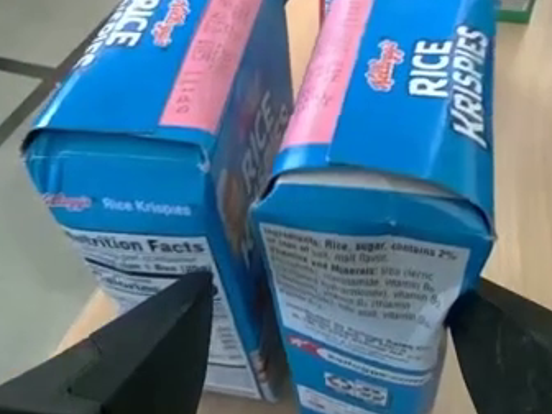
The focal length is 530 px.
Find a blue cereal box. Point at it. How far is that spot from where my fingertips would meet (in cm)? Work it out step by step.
Where the fingertips would meet: at (338, 298), depth ≈ 11.0 cm
Blue cereal box: at (375, 207), depth ≈ 8.7 cm
Ahead = object depth - fingertip depth = 8.7 - 11.0 = -2.3 cm
Right of the fingertips ≈ 0.4 cm
Down from the fingertips ≈ -1.9 cm
Distance = √(ahead² + right² + down²) = √((-2.3)² + 0.4² + (-1.9)²) = 3.0 cm
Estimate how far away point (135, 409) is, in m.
0.07
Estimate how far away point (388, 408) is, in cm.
14.3
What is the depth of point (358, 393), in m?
0.14
